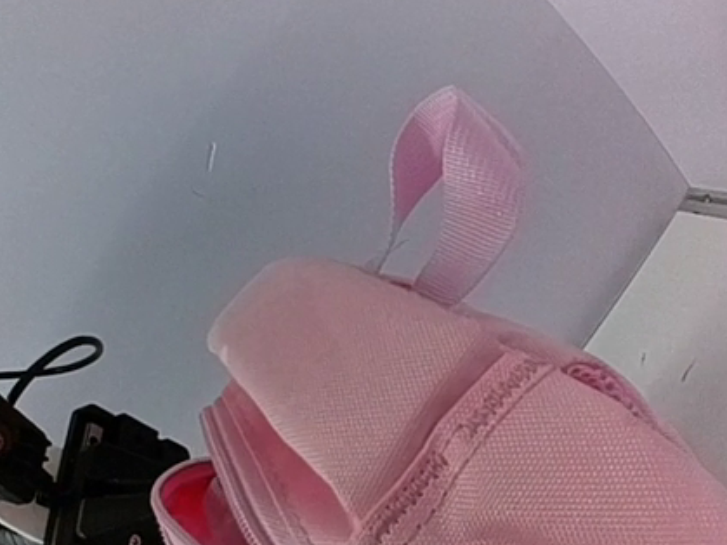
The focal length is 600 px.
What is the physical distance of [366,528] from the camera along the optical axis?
0.108 m

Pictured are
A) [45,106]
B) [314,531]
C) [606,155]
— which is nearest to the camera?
[314,531]

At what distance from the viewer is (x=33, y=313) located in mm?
513

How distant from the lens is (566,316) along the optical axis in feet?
2.252

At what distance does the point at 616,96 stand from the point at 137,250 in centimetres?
56.4

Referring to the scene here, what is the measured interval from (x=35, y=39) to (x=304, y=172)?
0.955 ft

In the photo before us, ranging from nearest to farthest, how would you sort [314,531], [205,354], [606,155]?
[314,531] → [205,354] → [606,155]

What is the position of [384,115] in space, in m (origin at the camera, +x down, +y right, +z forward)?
(-0.156, 0.022, 0.581)

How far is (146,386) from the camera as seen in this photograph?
55.8cm

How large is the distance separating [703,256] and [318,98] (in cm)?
45.2

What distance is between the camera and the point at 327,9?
547mm

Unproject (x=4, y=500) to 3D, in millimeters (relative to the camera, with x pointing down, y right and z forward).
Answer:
(101, -160, 220)

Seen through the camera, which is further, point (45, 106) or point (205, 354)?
point (205, 354)

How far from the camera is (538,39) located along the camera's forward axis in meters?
0.615

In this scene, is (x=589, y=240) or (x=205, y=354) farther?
(x=589, y=240)

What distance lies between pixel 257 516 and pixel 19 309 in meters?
0.495

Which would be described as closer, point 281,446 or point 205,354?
point 281,446

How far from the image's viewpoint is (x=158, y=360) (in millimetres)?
557

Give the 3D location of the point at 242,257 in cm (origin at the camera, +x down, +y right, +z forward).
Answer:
(-1.5, -11.6, 56.5)

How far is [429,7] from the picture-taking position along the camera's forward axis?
575 mm

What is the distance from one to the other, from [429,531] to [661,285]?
623 mm

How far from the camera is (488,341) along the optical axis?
123 millimetres

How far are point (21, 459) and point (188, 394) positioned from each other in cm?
35.9
